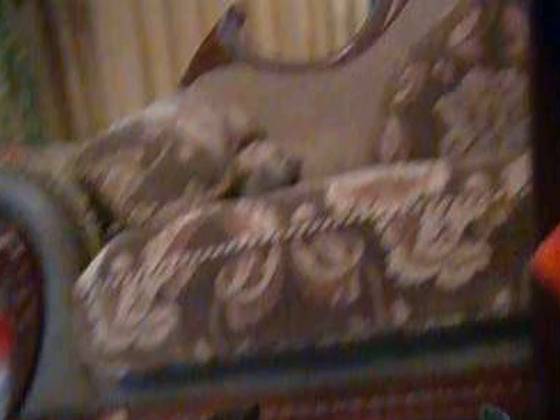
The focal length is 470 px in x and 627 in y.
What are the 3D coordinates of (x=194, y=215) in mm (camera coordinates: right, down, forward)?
(-174, 11, 1013)

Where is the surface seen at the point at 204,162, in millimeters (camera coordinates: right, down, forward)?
(-176, -82, 1170)

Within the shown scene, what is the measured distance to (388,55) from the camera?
5.714 feet

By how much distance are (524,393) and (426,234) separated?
34.6 cm

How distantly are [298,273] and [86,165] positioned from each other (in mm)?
547

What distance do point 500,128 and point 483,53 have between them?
188mm

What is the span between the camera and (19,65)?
2.60m

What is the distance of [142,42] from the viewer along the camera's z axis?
258.2 centimetres

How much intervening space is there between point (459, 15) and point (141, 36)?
5.580ft

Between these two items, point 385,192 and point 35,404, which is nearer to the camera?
point 385,192

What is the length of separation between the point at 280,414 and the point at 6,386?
2.358 feet

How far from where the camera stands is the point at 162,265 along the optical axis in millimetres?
965

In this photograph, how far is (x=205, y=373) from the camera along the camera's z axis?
1057 mm

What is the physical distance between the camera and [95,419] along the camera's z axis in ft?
3.68

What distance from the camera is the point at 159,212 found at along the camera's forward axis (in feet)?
3.53

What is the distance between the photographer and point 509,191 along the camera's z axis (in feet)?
2.65

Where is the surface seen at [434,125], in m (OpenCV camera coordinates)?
(0.472, -0.192, 1.390)

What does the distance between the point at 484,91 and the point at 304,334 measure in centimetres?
86.5

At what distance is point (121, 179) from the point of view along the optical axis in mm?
1105

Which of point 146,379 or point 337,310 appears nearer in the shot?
point 337,310

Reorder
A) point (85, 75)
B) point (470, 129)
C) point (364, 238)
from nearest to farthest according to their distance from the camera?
1. point (364, 238)
2. point (470, 129)
3. point (85, 75)

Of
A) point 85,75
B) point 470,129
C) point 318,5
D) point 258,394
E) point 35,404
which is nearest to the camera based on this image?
point 258,394

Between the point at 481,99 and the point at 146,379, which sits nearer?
the point at 146,379
